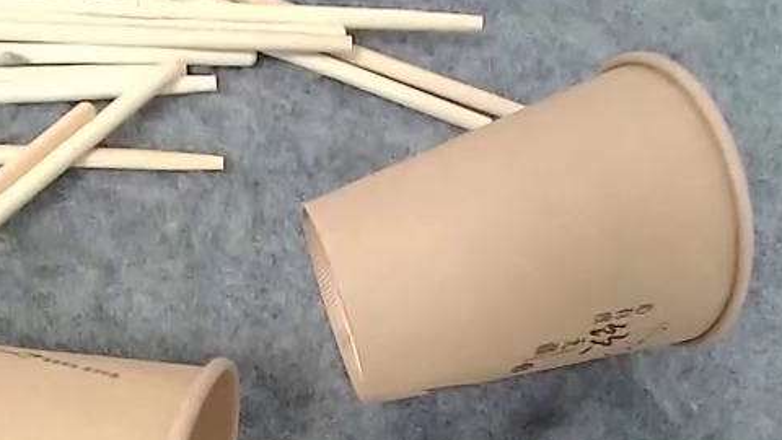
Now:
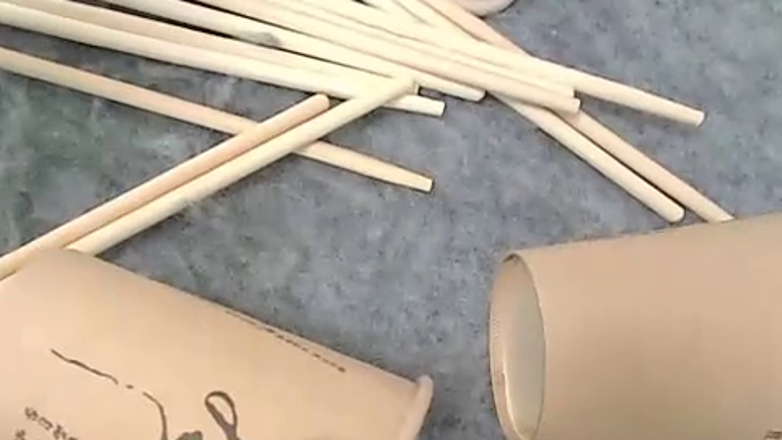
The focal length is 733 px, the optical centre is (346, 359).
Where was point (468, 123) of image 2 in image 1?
[250, 89]
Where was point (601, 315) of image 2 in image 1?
[391, 244]
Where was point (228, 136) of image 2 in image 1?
out of view
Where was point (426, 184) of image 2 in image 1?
[218, 163]
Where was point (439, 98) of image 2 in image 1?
[210, 72]
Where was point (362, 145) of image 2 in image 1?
[144, 141]
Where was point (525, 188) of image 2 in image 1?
[324, 139]
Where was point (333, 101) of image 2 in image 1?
[99, 104]
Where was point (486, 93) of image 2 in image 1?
[258, 54]
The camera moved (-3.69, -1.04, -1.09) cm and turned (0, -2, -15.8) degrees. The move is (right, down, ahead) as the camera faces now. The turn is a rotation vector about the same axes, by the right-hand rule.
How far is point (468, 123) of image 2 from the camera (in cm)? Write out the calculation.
Match in image 1: (250, 89)
Lens distortion: small
Without the rotation = (250, 89) rotated by (0, 2, 15.8) degrees = (352, 77)
Shift in x = 352 − 468 = -116 px
Pixels from centre = 352 − 346 = 6 px
Depth = (focal length × move right − pixels from centre × move ahead) / shift = (733 × (-3.69) − 6 × (-1.09)) / (-116) = (-2704.77 − (-6.54)) / (-116) = -2698.23 / (-116) = 23.3 cm
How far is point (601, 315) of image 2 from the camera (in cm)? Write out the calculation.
Match in image 1: (391, 244)
Lens distortion: small
Without the rotation = (391, 244) rotated by (0, 2, 15.8) degrees = (446, 264)
Shift in x = 446 − 601 = -155 px
Pixels from centre = 446 − 346 = 100 px
Depth = (focal length × move right − pixels from centre × move ahead) / shift = (733 × (-3.69) − 100 × (-1.09)) / (-155) = (-2704.77 − (-109)) / (-155) = -2595.77 / (-155) = 16.7 cm
